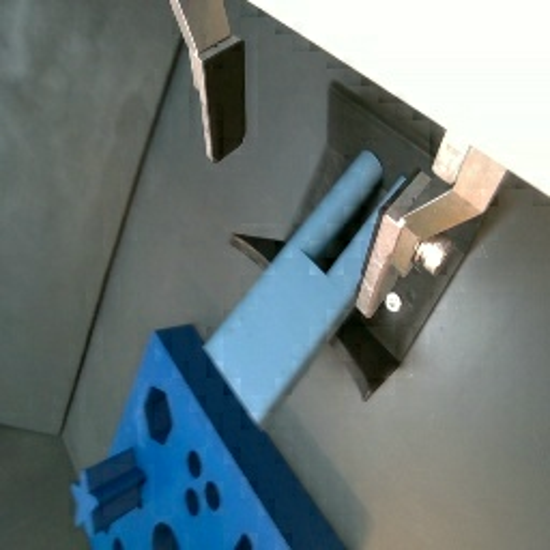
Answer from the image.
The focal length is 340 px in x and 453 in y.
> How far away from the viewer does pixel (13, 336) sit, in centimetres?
45.5 cm.
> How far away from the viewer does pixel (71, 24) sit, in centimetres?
34.4 cm.
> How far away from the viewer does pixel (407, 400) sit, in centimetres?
24.3 cm.
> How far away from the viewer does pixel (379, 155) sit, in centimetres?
23.2 cm.
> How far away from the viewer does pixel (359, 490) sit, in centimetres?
26.2 cm.
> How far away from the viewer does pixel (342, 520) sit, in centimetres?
27.0 cm.
